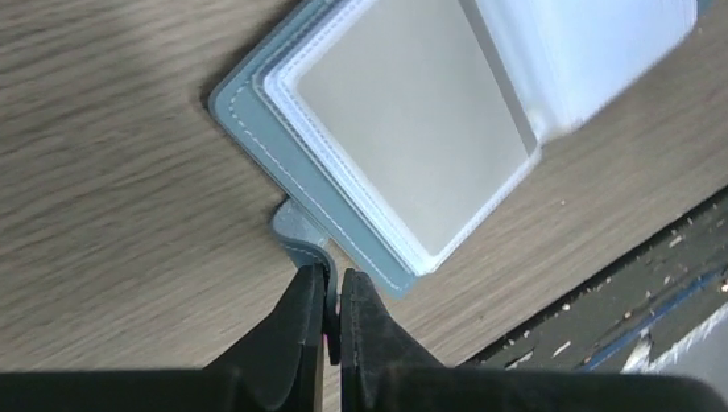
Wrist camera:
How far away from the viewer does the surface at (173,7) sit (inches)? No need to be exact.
Approximately 5 in.

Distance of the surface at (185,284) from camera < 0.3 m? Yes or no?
Yes.

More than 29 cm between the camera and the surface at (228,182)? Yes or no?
No.

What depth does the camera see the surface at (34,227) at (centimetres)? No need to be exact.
Approximately 13 cm.

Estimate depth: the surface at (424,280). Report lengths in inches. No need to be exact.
Approximately 8 in.

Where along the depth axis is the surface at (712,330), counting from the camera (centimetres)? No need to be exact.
Approximately 42 cm.

